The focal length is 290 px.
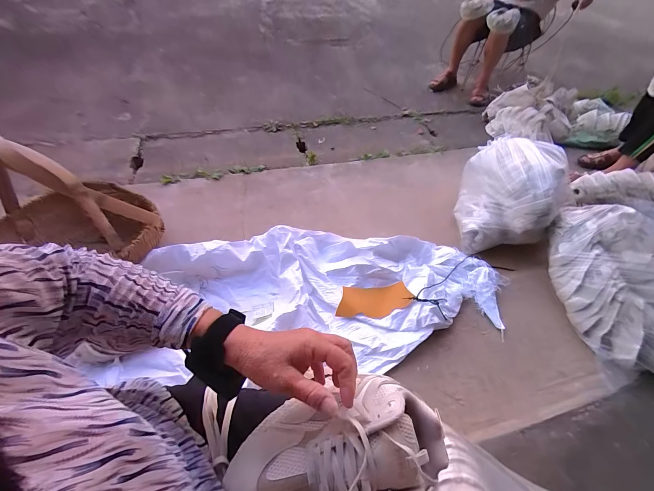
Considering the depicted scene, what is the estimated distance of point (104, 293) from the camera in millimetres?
280

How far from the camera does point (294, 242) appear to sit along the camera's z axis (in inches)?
38.50

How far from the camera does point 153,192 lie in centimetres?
122.7

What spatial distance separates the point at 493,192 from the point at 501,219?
11.0cm

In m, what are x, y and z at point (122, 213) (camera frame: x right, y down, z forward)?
(-0.547, -0.085, 0.768)

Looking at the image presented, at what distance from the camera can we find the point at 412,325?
0.830m

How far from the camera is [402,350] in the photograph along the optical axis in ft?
2.609

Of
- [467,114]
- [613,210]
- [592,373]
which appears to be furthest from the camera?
[467,114]

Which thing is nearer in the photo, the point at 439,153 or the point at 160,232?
the point at 160,232

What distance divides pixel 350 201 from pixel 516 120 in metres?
1.134

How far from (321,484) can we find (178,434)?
6.38 inches

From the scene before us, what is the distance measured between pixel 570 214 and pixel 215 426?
119.6cm

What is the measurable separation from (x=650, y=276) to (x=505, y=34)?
64.90 inches

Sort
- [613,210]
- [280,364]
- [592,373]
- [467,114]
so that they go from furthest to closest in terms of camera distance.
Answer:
[467,114], [613,210], [592,373], [280,364]

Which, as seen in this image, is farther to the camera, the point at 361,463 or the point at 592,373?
the point at 592,373

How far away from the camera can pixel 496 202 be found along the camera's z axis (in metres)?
1.042

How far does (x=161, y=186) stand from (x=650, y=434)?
5.754ft

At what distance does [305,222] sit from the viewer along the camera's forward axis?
47.66 inches

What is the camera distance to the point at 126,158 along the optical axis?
4.570ft

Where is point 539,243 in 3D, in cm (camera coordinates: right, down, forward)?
(79.0, -0.7, 107.2)

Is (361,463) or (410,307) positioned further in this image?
(410,307)

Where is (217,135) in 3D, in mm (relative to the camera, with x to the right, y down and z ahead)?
(-612, -612, 1608)

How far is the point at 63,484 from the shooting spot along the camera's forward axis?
17.4 centimetres
